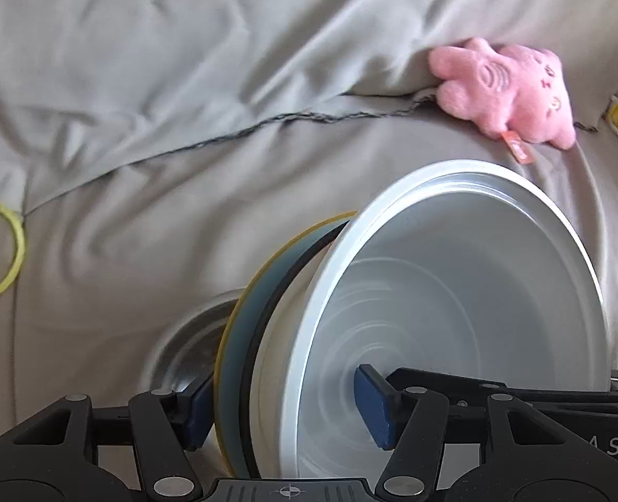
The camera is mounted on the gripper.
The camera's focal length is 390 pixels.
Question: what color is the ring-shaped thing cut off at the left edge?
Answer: It's yellow-green.

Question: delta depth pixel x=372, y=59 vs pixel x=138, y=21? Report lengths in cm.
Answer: 11.2 centimetres.

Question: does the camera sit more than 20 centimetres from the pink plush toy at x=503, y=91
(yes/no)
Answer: Yes.

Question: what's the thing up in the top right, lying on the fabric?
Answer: a small pink plush toy

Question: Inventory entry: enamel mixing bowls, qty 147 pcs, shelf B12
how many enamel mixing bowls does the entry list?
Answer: The entry lists 147 pcs.

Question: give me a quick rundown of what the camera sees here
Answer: A black gripper with blue pads is at the bottom, around the side of a tilted group of round dishes or bowls, with a pale silvery one facing the camera. They're over wrinkled grey fabric with a dark twisted cord running across it. There's also a pink plush toy at the upper right and part of a yellow-green ring at the left edge.

